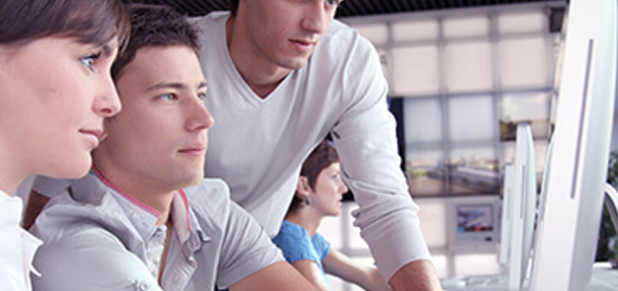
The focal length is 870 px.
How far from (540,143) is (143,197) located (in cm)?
819

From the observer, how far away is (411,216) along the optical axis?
2082 mm

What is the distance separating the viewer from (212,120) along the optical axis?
1.54 meters

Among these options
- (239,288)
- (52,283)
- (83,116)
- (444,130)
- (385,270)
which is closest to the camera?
(83,116)

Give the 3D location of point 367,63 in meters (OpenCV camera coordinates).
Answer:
(0.15, -0.21, 2.25)

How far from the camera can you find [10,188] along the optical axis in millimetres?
1025

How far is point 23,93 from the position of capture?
3.25 feet

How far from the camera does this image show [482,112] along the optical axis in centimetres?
974

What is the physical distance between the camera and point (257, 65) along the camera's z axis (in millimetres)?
2139

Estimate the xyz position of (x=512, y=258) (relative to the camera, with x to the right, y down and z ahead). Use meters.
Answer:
(0.50, 0.28, 2.14)

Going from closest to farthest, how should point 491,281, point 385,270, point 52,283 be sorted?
point 52,283, point 385,270, point 491,281

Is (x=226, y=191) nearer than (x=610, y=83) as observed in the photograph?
No

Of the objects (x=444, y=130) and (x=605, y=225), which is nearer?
(x=605, y=225)

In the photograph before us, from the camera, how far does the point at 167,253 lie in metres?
1.58

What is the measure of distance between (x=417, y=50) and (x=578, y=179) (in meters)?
9.45

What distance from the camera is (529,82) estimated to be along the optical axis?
31.8ft

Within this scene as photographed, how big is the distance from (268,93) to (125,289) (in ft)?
3.33

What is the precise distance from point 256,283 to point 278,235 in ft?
4.12

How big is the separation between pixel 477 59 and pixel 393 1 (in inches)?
46.9

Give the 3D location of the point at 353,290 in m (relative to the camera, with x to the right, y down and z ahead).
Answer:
(0.50, 1.64, 9.82)

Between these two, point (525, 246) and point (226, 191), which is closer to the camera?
point (226, 191)

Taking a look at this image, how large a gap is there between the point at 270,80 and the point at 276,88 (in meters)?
0.03

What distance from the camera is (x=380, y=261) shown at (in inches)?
80.2
